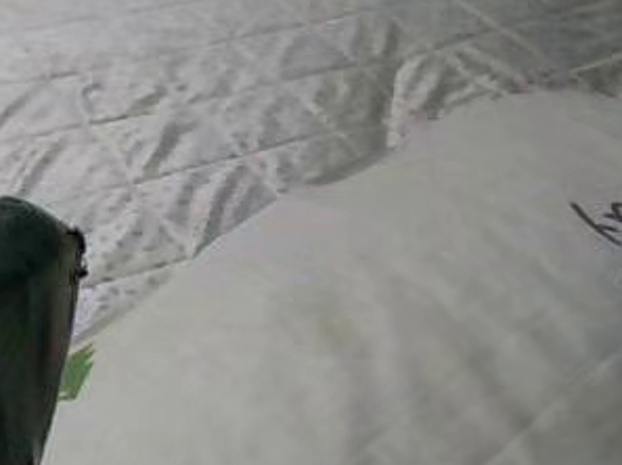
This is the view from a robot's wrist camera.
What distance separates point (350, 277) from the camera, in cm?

Roughly 37.9 cm.

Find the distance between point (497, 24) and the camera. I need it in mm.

About 933 mm.

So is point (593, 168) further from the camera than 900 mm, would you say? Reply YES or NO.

NO

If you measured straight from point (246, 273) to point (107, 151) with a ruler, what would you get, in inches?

They're about 13.9 in apart.

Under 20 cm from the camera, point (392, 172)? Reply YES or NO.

NO

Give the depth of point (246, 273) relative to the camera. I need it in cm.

40.1 cm.

